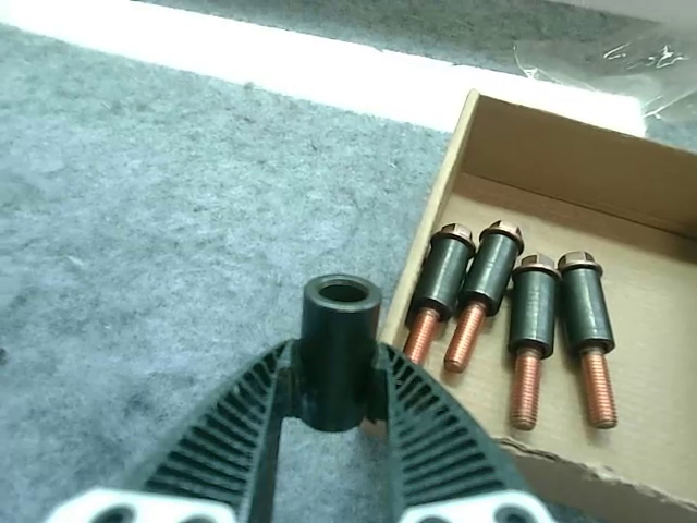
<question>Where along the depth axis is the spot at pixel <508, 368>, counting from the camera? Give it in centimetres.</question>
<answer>approx. 20.3 cm</answer>
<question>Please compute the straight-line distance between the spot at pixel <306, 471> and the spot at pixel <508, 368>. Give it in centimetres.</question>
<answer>approx. 9.0 cm</answer>
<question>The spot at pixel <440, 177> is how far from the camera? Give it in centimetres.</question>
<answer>approx. 19.4 cm</answer>
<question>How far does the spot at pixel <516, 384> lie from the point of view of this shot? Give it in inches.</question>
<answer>approx. 7.5 in</answer>
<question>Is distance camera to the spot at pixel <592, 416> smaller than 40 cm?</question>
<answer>yes</answer>
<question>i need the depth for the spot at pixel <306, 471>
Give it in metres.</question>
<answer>approx. 0.176 m</answer>
